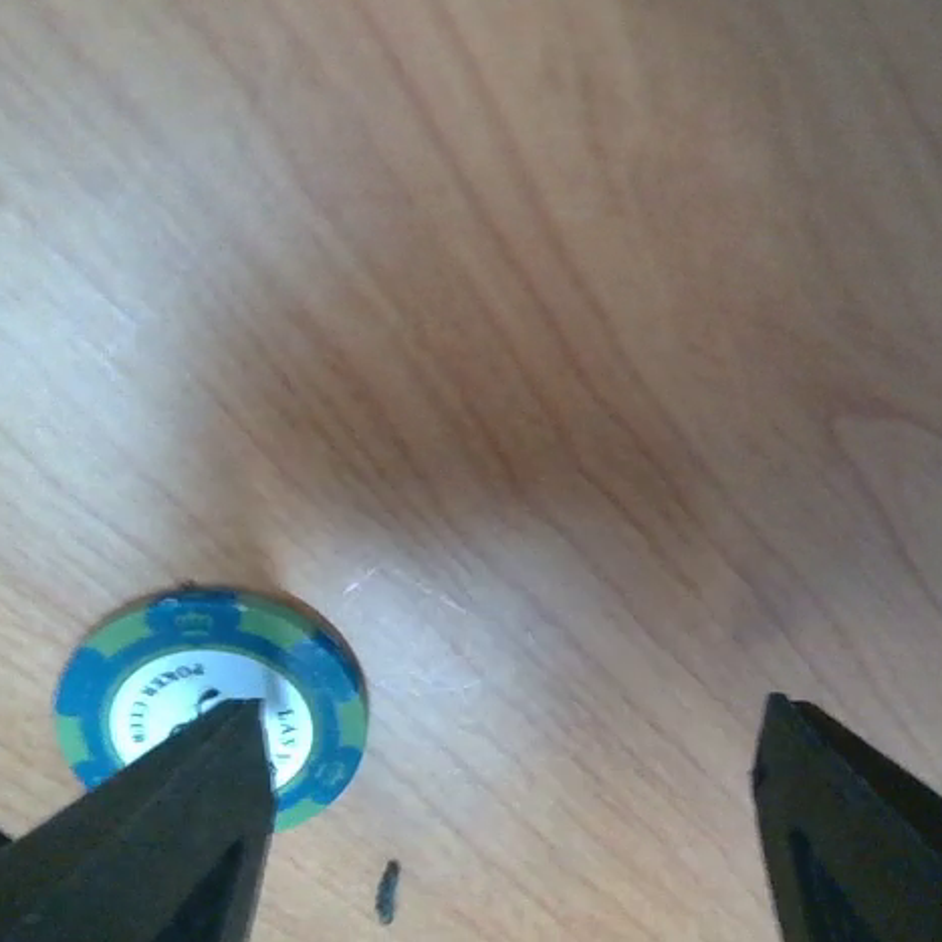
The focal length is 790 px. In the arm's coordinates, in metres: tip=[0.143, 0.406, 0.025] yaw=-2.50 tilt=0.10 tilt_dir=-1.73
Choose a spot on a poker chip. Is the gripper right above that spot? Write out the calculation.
Poker chip: at (184, 652)
Where the gripper would land: (508, 675)
Offset right in the image ≈ -0.040 m
Offset up in the image ≈ 0.008 m
Image right, in the arm's axes = (cos(yaw), sin(yaw)) = (cos(-2.50), sin(-2.50)) = (-0.801, -0.598)
Image up, in the arm's axes = (-sin(yaw), cos(yaw)) = (0.598, -0.801)
Move = offset right * image right + offset up * image up = -0.040 * (-0.801, -0.598) + 0.008 * (0.598, -0.801) = (0.037, 0.018) m
Goal = tip + move = (0.143, 0.406) + (0.037, 0.018) = (0.180, 0.424) m
Distance to move = sqrt(0.037^2 + 0.018^2) = 0.041 m
Lined up (within 0.02 m)? 0.041 >= 0.02, so no
